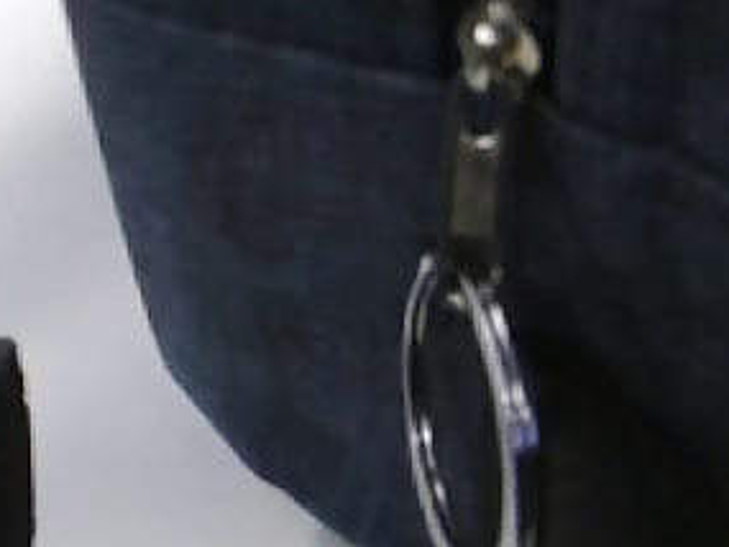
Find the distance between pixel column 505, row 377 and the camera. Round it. It's 11 cm away.
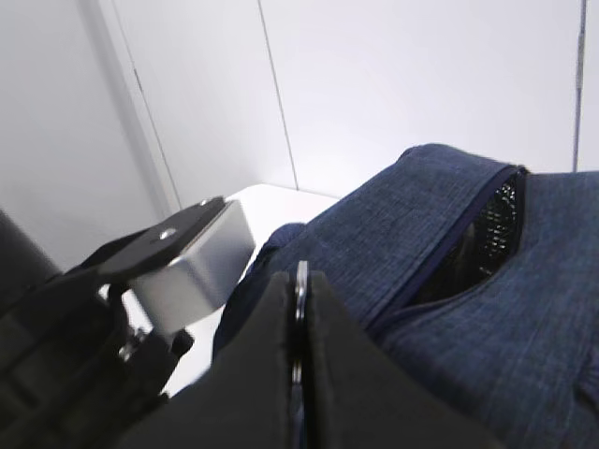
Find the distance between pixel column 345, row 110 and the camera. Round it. It's 63 cm away.
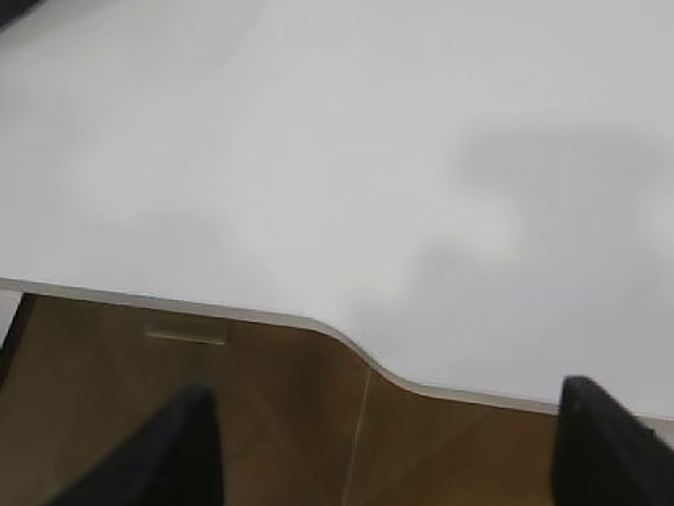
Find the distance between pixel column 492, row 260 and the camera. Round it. It's 38 cm away.
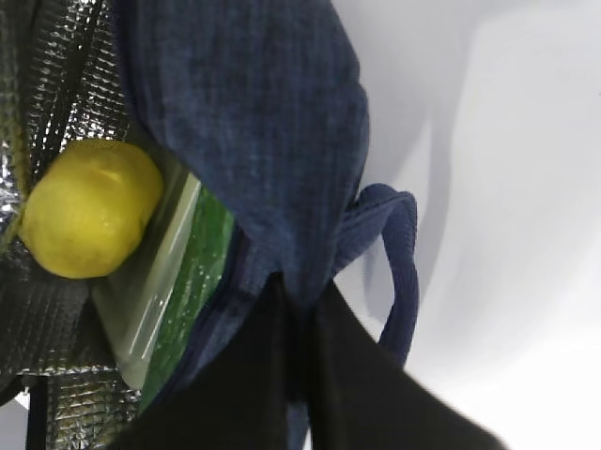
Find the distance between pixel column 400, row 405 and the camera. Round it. It's 7 cm away.
